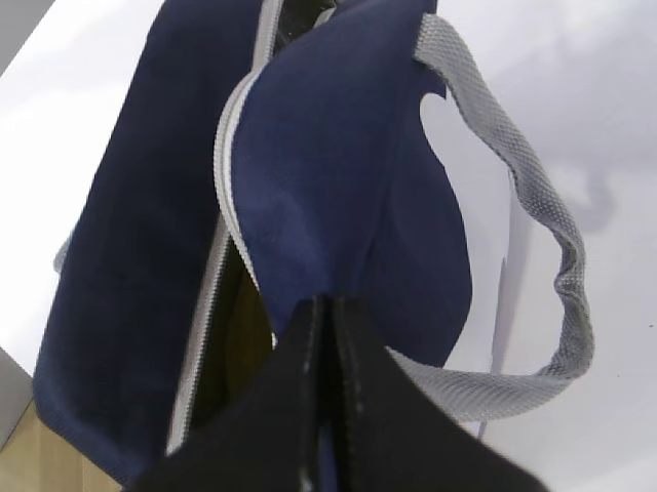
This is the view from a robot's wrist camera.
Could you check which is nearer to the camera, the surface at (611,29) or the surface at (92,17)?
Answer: the surface at (611,29)
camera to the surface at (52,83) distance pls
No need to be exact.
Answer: 60 cm
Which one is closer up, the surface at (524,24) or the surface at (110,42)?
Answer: the surface at (524,24)
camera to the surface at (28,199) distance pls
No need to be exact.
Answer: 54 cm
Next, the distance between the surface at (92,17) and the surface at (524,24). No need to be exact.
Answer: 50 cm
